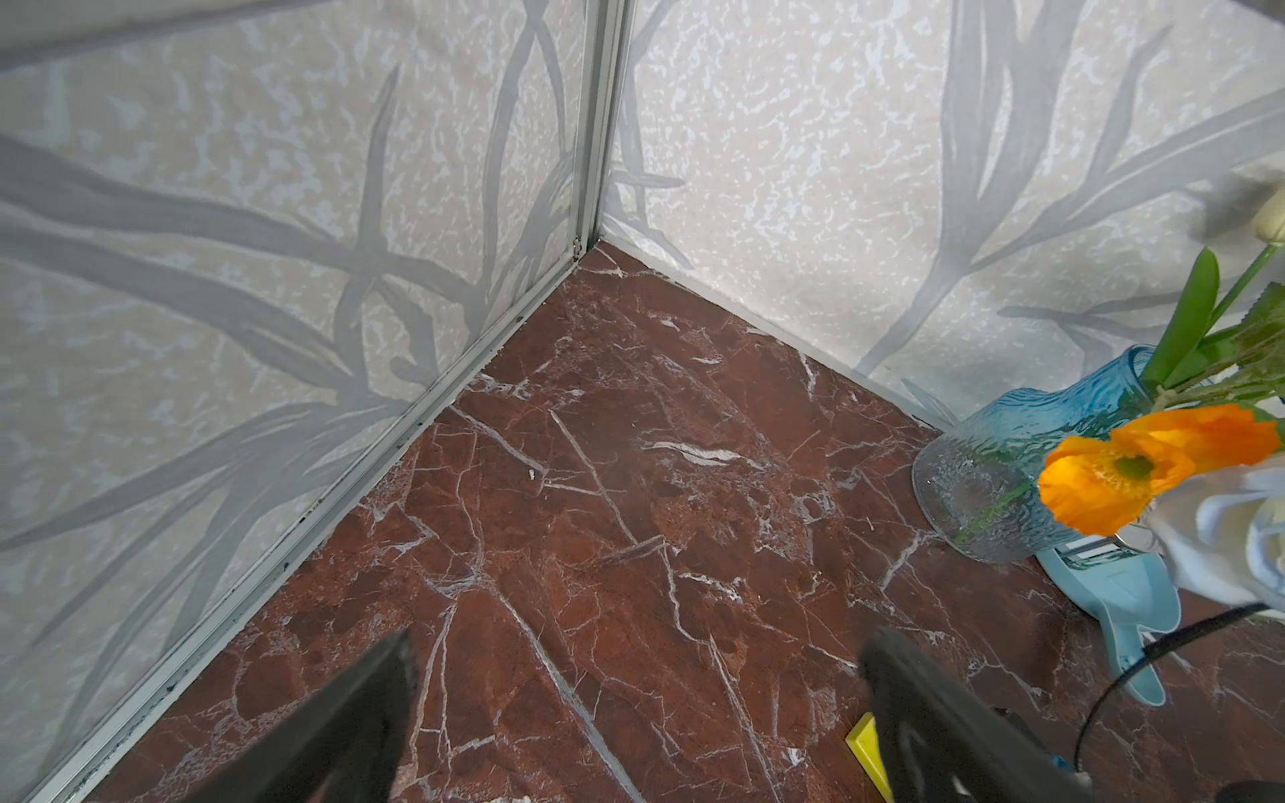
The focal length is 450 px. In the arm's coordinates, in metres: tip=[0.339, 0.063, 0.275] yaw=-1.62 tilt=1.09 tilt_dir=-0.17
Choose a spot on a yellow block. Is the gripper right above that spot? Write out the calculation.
Yellow block: pixel (854, 740)
Spot straight below the gripper: (554, 708)
Gap right in the image: about 0.221 m
Gap up in the image: about -0.019 m
Image right, in the arm's axes = (cos(yaw), sin(yaw)) = (cos(-1.62), sin(-1.62)) = (-0.049, -0.999)
Image up, in the arm's axes = (-sin(yaw), cos(yaw)) = (0.999, -0.049)
Move = gap right * image right + gap up * image up = 0.221 * (-0.049, -0.999) + (-0.019) * (0.999, -0.049) = (-0.030, -0.220) m
New position = tip + move = (0.339, 0.063) + (-0.030, -0.220) = (0.309, -0.157) m
Length of the move = sqrt((-0.030)^2 + (-0.220)^2) = 0.222 m
Lined up (within 0.02 m)? 0.222 >= 0.02, so no
